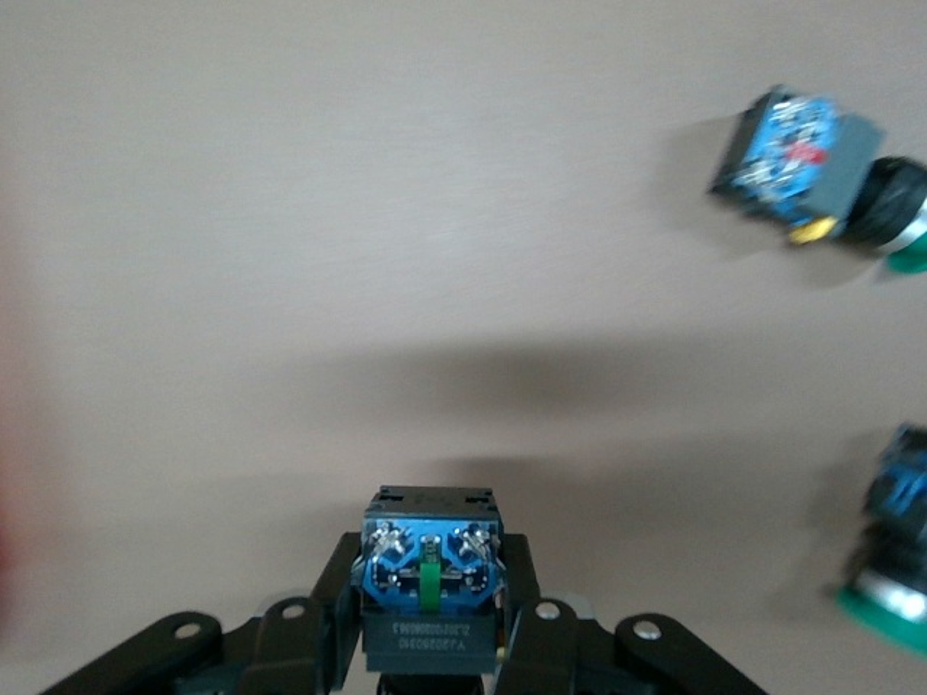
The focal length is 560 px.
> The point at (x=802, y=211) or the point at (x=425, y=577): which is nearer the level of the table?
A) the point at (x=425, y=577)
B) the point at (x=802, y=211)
B
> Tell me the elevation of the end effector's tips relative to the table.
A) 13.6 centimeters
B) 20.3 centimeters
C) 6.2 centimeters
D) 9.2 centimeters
C
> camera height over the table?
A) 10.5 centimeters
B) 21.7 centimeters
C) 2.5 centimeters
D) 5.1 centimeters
B
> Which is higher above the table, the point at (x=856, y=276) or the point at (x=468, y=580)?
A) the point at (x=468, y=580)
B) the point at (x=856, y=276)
A
